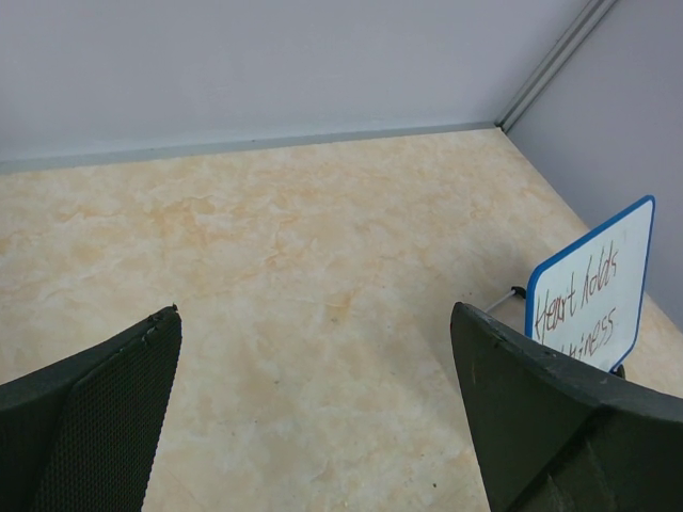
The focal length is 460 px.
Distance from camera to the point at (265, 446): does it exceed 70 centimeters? no
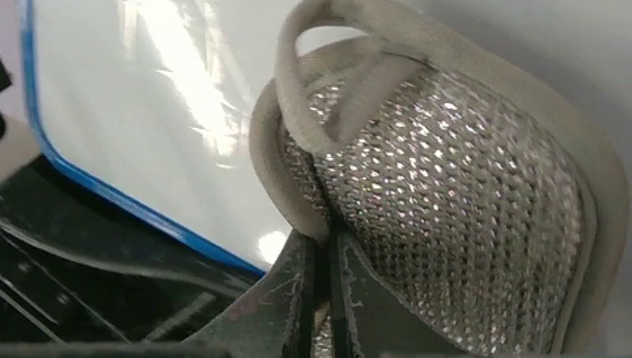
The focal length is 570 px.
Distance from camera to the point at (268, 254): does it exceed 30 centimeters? no
